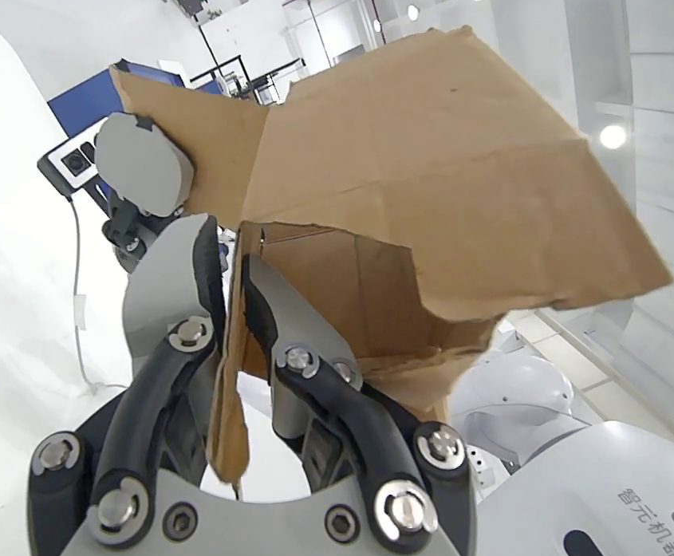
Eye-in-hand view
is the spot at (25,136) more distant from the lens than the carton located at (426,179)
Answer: yep
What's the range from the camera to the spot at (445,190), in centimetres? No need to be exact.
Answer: 9 centimetres
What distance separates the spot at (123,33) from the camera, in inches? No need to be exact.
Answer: 132 inches
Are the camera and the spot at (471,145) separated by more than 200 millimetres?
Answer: nope
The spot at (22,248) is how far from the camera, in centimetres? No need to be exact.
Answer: 37 centimetres
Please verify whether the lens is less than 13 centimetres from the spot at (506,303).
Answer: yep
